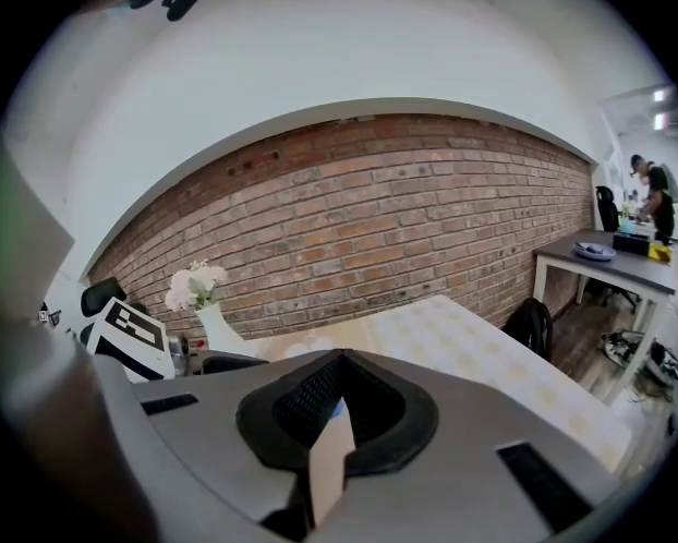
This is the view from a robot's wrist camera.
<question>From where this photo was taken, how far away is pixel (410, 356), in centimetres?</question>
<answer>31.4</answer>
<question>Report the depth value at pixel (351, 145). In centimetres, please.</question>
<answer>51.1</answer>
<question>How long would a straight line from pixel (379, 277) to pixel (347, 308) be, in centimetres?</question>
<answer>17.9</answer>
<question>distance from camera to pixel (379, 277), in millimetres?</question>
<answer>627</answer>
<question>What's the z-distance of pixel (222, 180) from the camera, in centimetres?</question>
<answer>53.4</answer>
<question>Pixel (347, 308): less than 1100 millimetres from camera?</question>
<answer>Yep.</answer>
